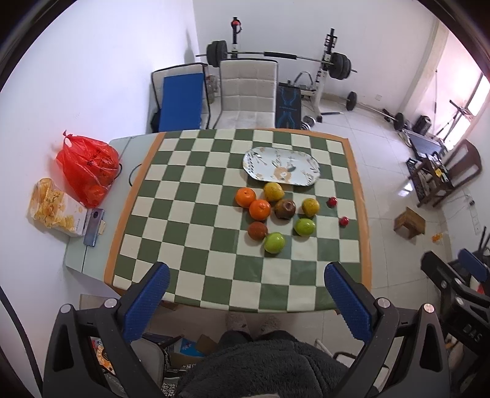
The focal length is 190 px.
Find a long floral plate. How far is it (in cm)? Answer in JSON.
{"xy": [295, 167], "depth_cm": 66.4}
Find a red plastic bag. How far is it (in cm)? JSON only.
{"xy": [89, 162], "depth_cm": 52.5}
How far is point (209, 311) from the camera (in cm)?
105.8
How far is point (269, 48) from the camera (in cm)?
157.6
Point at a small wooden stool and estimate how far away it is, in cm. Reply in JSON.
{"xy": [404, 219], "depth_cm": 116.7}
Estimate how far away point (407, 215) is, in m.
1.127
